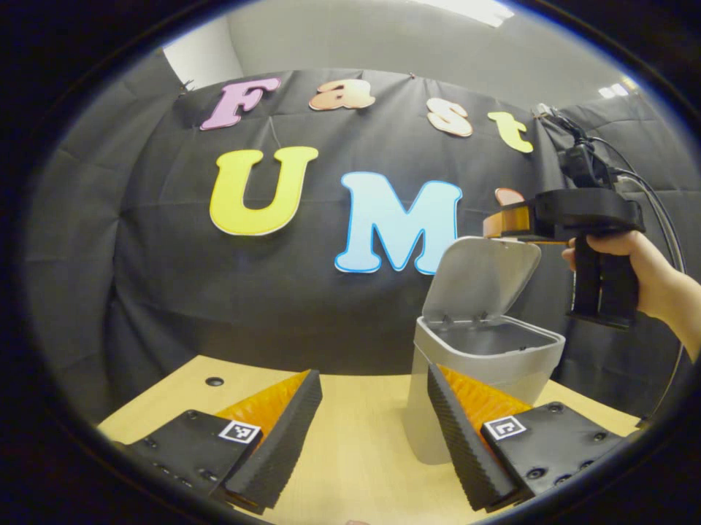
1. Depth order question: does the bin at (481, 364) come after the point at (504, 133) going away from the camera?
No
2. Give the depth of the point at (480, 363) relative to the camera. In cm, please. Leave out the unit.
22.4
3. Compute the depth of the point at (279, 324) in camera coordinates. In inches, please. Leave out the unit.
26.1
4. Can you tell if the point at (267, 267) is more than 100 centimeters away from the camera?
No
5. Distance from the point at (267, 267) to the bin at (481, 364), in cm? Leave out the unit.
60.7
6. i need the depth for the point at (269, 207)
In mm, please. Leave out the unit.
663
